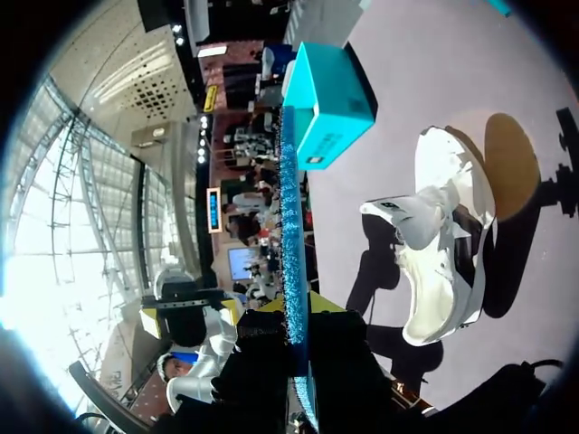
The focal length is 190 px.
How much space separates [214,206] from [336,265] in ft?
19.636

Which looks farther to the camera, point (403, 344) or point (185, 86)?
point (185, 86)

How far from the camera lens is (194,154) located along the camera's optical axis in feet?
17.025

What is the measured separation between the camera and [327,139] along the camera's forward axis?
464 millimetres

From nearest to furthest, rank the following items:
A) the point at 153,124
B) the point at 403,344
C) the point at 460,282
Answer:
the point at 460,282 < the point at 403,344 < the point at 153,124

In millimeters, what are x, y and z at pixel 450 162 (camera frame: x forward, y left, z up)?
(164, -174, 70)

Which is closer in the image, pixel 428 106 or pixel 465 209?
pixel 465 209

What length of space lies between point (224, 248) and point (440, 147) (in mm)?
6407

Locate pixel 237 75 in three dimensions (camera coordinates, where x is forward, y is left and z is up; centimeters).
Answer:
(392.7, 180.5, 410.0)

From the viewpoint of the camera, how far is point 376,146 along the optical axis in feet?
1.281

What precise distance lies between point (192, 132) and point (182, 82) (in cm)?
178.6

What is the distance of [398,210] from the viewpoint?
6.05 inches

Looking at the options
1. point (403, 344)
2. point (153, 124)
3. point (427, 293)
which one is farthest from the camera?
point (153, 124)

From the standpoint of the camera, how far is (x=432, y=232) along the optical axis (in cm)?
15.4

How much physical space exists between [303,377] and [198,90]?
262.84 inches

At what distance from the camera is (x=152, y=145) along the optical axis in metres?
4.435

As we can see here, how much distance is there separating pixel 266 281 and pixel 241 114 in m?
4.783

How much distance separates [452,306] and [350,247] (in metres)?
0.428

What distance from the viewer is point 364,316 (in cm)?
50.8

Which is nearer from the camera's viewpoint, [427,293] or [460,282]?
[460,282]

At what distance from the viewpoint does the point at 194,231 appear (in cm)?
570.6

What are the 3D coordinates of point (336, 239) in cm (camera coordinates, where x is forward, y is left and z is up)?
(68.1, -12.2, -6.1)

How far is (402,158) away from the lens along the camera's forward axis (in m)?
0.321
